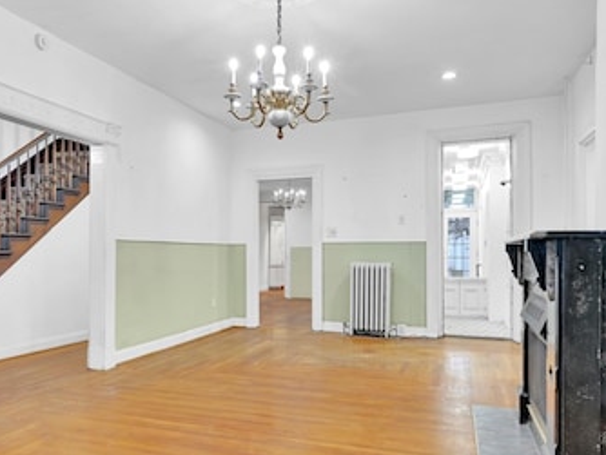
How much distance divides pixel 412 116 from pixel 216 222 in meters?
2.92

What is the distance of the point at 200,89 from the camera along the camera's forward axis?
5.54 meters

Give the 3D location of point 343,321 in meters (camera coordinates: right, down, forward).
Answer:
(0.51, 1.30, 6.76)

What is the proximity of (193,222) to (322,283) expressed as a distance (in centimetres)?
197

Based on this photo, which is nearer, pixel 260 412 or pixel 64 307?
pixel 260 412

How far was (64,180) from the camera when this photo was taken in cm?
609

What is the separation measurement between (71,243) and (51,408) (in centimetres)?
310

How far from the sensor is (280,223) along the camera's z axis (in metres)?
15.9

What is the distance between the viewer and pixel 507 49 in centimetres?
478

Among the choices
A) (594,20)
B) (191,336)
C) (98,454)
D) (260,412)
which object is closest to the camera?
(98,454)

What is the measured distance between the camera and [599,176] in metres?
3.52

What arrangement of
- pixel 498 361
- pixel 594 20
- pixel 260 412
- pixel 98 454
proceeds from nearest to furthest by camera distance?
pixel 98 454, pixel 260 412, pixel 594 20, pixel 498 361

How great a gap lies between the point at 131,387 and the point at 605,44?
4.06 metres

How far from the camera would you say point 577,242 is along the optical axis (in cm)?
214

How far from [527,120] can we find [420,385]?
149 inches

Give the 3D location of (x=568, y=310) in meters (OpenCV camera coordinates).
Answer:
(1.06, 0.35, 2.13)

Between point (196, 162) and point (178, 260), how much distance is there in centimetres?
134

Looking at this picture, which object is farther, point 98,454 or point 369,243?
point 369,243

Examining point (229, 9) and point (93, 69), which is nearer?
point (229, 9)

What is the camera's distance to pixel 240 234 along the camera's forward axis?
7.25 meters

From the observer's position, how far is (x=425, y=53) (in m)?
4.80

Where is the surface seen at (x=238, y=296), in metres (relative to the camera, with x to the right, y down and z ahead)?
(-0.98, 1.03, 7.22)

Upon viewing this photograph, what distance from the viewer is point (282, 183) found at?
11.4m
